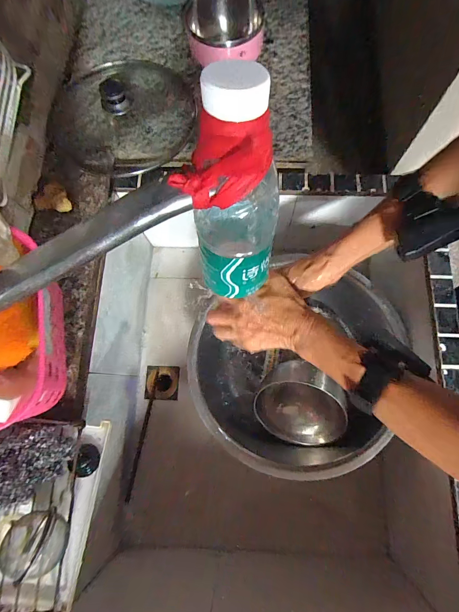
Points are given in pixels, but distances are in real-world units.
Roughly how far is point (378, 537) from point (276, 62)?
2.727 ft

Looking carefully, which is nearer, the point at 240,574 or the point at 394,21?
the point at 240,574

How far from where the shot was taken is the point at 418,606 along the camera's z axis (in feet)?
1.336

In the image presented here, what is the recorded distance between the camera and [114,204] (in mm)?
185

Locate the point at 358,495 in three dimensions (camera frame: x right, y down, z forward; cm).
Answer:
(25.3, 36.9, 57.5)

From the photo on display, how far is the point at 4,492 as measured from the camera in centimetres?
31.5

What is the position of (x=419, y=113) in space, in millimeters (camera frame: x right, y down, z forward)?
(567, -570, 899)

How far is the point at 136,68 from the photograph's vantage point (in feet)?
1.742

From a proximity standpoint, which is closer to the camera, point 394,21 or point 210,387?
point 210,387

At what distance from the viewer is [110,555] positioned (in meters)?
0.472

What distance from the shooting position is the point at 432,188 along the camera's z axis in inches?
11.59

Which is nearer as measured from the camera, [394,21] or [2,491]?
[2,491]

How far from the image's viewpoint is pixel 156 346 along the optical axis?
0.616m

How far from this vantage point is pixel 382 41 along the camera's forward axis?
2.493ft

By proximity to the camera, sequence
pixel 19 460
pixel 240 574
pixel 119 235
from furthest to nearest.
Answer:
1. pixel 240 574
2. pixel 19 460
3. pixel 119 235

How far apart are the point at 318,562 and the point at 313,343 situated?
41.8 cm

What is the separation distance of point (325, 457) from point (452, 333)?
26.1 centimetres

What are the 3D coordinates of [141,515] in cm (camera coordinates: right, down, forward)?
(-15.2, 36.8, 53.2)

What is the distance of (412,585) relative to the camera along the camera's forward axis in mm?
435

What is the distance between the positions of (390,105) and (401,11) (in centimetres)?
24.0

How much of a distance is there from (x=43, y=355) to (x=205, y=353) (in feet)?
1.041

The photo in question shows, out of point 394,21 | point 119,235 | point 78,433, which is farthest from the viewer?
point 394,21

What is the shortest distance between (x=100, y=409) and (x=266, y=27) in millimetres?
705
